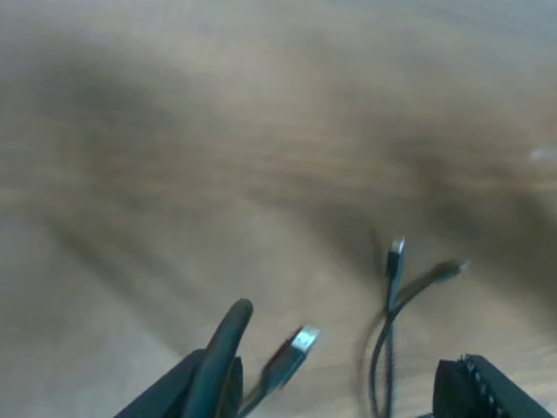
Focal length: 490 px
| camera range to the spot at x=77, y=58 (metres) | 0.34 |
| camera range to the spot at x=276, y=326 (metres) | 0.32 |
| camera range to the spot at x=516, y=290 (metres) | 0.41 |
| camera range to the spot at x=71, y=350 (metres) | 0.28 |
